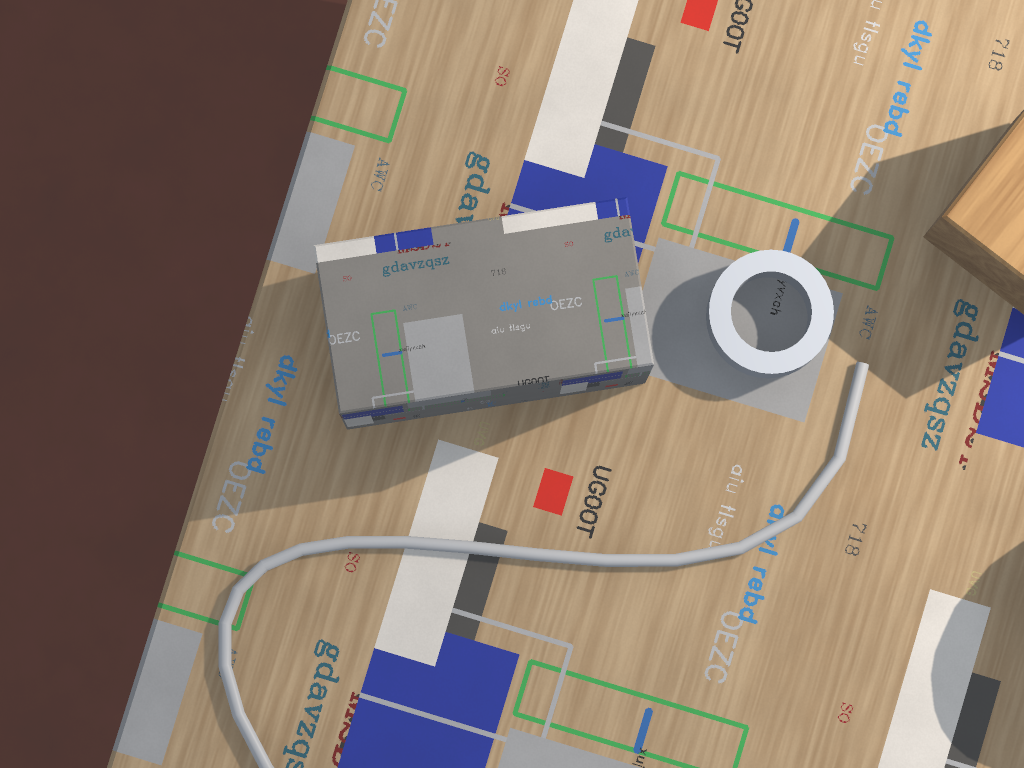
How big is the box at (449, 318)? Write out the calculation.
Real size ≈ 12.0 cm
Edge pixels: (327, 337), (641, 289)
Size in pixels = √((641 - 327)² + (337 - 289)²) = 318 px
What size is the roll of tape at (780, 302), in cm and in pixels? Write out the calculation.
Real size ≈ 5.1 cm
Edge pixels: (724, 359), (815, 268)
Size in pixels = √((815 - 724)² + (359 - 268)²) = 129 px
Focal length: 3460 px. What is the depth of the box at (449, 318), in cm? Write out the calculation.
Distance from the camera = focal length × real size / size in pixels = 3460 × 12.0 / 318 = 130.6 cm
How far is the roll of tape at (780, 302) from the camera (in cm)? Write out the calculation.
Distance from the camera = focal length × real size / size in pixels = 3460 × 5.1 / 129 = 136.8 cm
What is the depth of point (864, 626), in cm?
137.2
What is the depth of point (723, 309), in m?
1.364
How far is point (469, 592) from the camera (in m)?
1.372
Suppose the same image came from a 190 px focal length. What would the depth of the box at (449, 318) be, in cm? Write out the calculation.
Distance from the camera = focal length × real size / size in pixels = 190 × 12.0 / 318 = 7.2 cm
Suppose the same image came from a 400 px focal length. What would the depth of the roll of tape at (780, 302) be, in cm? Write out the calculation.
Distance from the camera = focal length × real size / size in pixels = 400 × 5.1 / 129 = 15.8 cm
